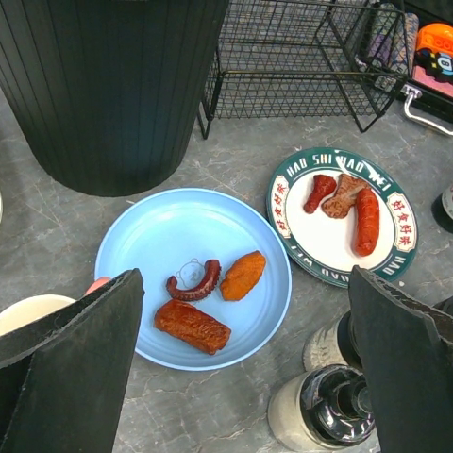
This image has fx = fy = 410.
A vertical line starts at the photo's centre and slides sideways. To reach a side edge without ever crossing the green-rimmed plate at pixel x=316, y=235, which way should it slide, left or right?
left
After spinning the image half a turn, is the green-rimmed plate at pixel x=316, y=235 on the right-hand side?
no
